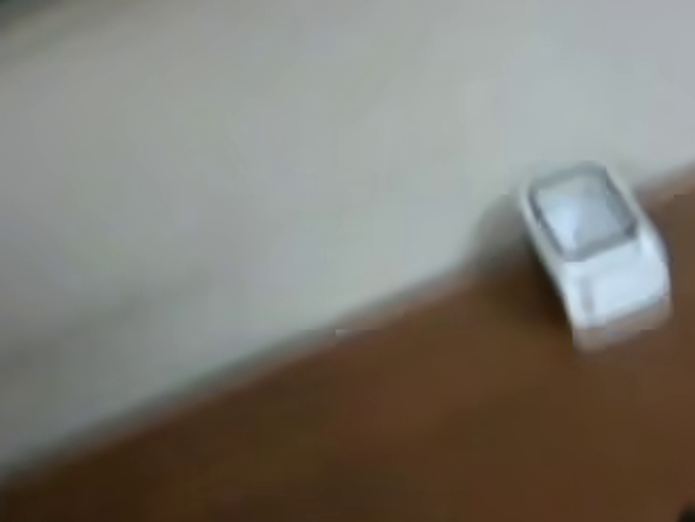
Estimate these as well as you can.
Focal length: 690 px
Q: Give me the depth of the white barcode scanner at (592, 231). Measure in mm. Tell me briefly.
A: From the viewpoint of this photo, the white barcode scanner at (592, 231) is 594 millimetres away.
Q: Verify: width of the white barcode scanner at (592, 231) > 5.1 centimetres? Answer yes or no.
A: yes
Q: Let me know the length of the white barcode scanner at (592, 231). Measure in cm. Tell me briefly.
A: Along its longest axis, the white barcode scanner at (592, 231) measures 15.7 centimetres.
